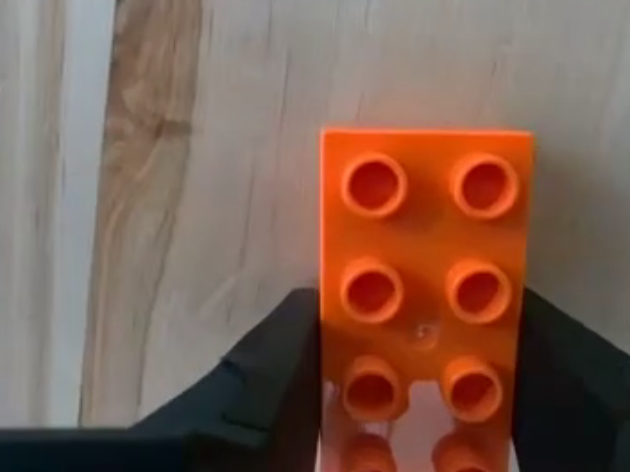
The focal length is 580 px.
(1) How far does the camera sit from pixel column 378, row 22?
(A) 42 millimetres (B) 92 millimetres
Solution: B
(2) How much distance separates the camera from pixel column 620, row 113?
(A) 45 millimetres (B) 22 millimetres (C) 190 millimetres (D) 93 millimetres
Solution: D
(3) From the camera, how far is pixel column 95, row 413?
(A) 192 millimetres (B) 70 millimetres (C) 116 millimetres
Solution: C
(4) depth of pixel column 85, row 226
(A) 106 millimetres (B) 218 millimetres (C) 448 millimetres (D) 52 millimetres
Solution: A
(5) Tell me how far into the scene pixel column 9, row 181 sits, measured from the camera.
(A) 105 millimetres (B) 27 millimetres (C) 53 millimetres
Solution: A
(6) What's the spatial distance between pixel column 627, row 11 and pixel column 9, row 181?
(A) 56 millimetres (B) 108 millimetres
Solution: B
(7) Less than 50 millimetres between the lens and pixel column 435, row 258?
(A) Yes (B) No
Solution: B
